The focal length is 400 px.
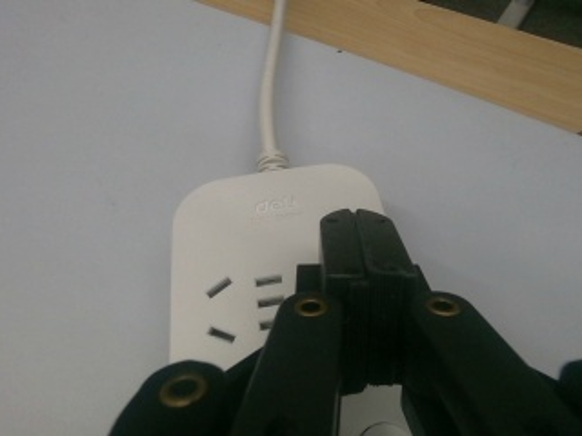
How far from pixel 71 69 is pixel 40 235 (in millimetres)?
103

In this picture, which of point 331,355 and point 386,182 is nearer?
point 331,355

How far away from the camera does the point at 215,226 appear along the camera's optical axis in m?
0.120

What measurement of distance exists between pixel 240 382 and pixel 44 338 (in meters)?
0.106

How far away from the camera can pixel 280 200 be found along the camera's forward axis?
0.124 meters

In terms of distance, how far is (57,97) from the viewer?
204mm

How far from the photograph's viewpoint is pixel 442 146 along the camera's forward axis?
170 mm

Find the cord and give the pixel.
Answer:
(271,82)

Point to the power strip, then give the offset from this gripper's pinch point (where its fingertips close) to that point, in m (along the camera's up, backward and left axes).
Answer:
(226,246), offset (0.000, -0.005, 0.033)

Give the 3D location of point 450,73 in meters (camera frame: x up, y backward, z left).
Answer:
(0.082, -0.219, -0.090)

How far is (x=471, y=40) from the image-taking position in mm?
233

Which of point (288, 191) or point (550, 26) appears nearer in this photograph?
point (288, 191)

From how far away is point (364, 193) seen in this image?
4.86 inches

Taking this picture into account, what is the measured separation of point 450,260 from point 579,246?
50 mm

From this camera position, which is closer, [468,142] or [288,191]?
[288,191]

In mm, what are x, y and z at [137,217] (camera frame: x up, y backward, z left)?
(0, -162, 62)

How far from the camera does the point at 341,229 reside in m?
0.092

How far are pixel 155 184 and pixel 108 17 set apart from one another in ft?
0.444

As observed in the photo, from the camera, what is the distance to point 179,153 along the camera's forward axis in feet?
0.586
